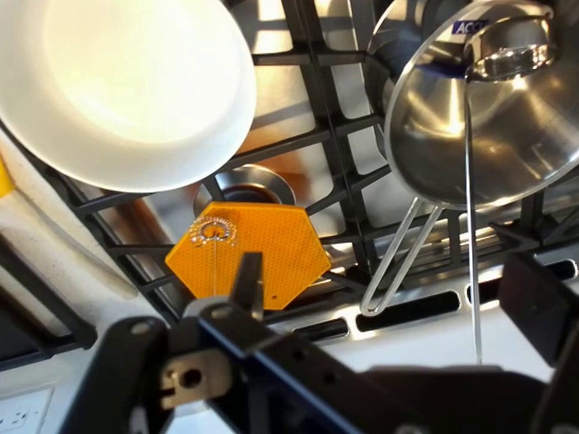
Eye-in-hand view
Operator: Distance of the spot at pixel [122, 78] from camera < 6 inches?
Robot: no
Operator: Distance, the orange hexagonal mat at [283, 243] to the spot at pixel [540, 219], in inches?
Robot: About 13.0 inches.
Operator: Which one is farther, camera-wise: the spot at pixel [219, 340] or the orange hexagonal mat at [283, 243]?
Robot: I'd go with the orange hexagonal mat at [283, 243].
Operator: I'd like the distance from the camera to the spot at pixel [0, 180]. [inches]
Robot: It's 18.0 inches away.
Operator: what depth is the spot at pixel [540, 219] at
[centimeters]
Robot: The spot at pixel [540, 219] sits about 55.7 centimeters away.
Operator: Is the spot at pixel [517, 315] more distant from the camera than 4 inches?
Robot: yes
